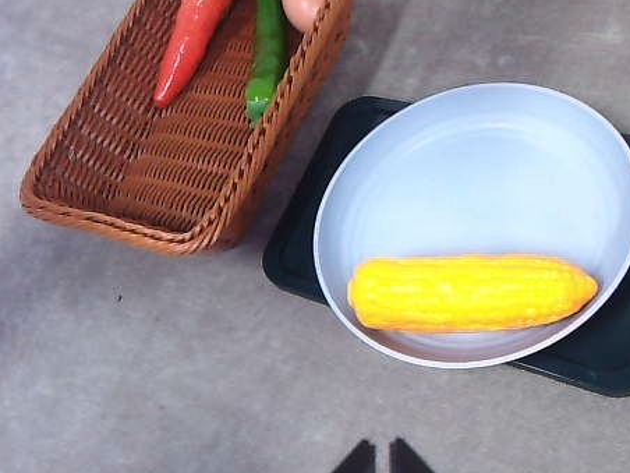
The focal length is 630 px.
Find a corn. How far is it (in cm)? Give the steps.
Pixel: (473, 290)
Opposite edges: (347, 297), (597, 289)
Size in the image = sqrt((597 - 347)^2 + (297 - 289)^2) = 250 px
Actual size: about 13.6 cm
Distance = focal length * actual size / size in the image = 630 * 13.6 / 250 = 34.3 cm
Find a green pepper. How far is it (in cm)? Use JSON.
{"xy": [262, 50], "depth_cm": 48.2}
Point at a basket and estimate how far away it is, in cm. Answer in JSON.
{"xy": [152, 163], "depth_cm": 51.4}
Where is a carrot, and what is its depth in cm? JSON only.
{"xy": [197, 29], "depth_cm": 51.3}
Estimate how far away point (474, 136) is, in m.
0.427
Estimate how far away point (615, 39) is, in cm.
43.5
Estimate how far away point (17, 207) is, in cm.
56.1
